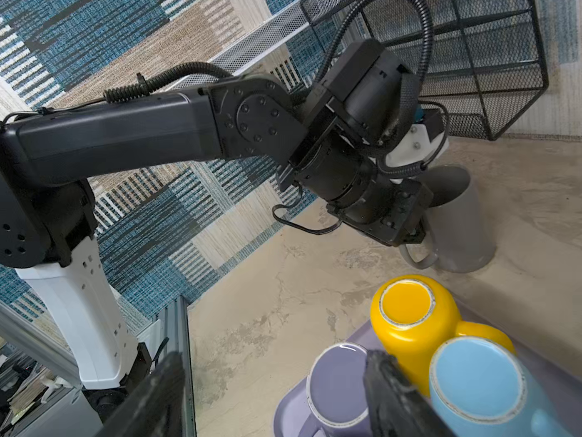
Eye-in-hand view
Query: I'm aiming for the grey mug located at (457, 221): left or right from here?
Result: Right
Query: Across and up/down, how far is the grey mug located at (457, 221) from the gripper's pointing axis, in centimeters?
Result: Right by 22.1cm, down by 7.6cm
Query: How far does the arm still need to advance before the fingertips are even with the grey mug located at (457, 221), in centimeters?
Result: ~22.7cm
